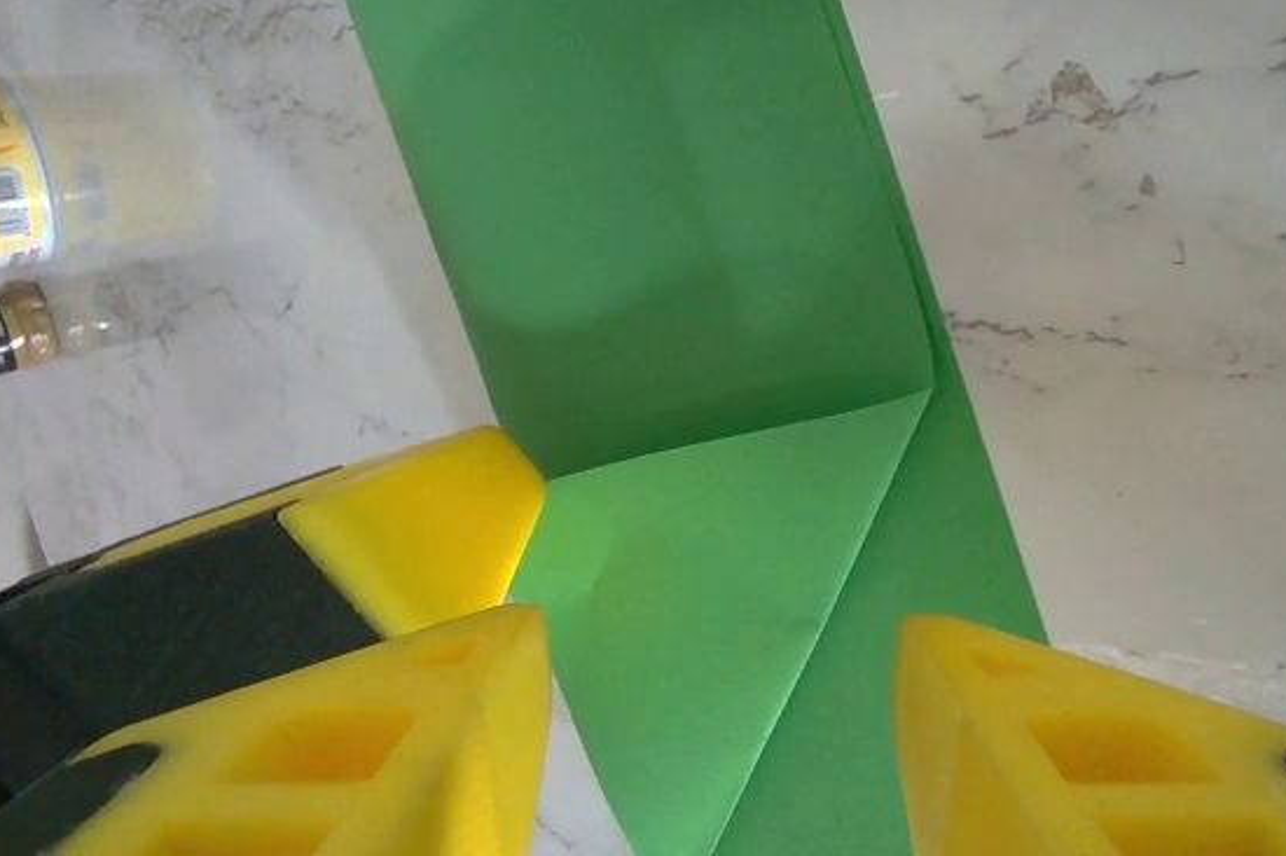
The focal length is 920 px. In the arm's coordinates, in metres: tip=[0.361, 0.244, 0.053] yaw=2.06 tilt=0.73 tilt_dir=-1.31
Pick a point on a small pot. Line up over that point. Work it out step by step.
Small pot: pixel (64, 181)
Spot straight below the gripper: (920, 516)
Error right in the picture ≈ -0.354 m
Error up in the picture ≈ 0.010 m
Picture right, in the arm's axes = (cos(yaw), sin(yaw)) = (cos(2.06), sin(2.06)) = (-0.470, 0.883)
Picture up, in the arm's axes = (-sin(yaw), cos(yaw)) = (-0.883, -0.470)
Move = error right × picture right + error up × picture up = -0.354 × (-0.470, 0.883) + 0.010 × (-0.883, -0.470) = (0.158, -0.317) m
Target = tip + move = (0.361, 0.244) + (0.158, -0.317) = (0.519, -0.073) m
Distance to move = √(0.158² + (-0.317)²) = 0.354 m
Lined up to begin with (within 0.02 m)? 0.354 ≥ 0.02, so no
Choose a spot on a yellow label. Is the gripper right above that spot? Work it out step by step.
Yellow label: pixel (3, 195)
Spot straight below the gripper: (920, 516)
Error right in the picture ≈ -0.373 m
Error up in the picture ≈ 0.005 m
Picture right, in the arm's axes = (cos(yaw), sin(yaw)) = (cos(2.06), sin(2.06)) = (-0.470, 0.883)
Picture up, in the arm's axes = (-sin(yaw), cos(yaw)) = (-0.883, -0.470)
Move = error right × picture right + error up × picture up = -0.373 × (-0.470, 0.883) + 0.005 × (-0.883, -0.470) = (0.171, -0.332) m
Target = tip + move = (0.361, 0.244) + (0.171, -0.332) = (0.532, -0.088) m
Distance to move = √(0.171² + (-0.332)²) = 0.373 m
Lined up (within 0.02 m)? 0.373 ≥ 0.02, so no
